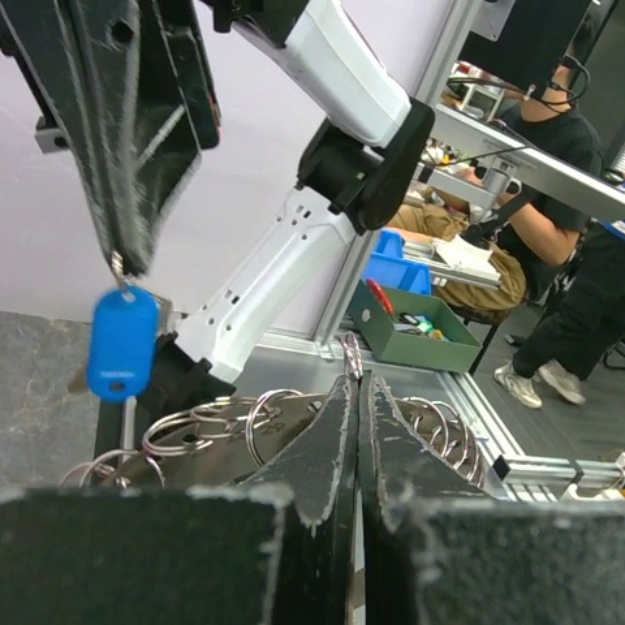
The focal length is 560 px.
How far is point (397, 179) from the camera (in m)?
0.53
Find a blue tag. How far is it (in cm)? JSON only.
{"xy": [125, 315], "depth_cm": 19.8}
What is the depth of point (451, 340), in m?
1.07
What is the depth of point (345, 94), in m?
0.43
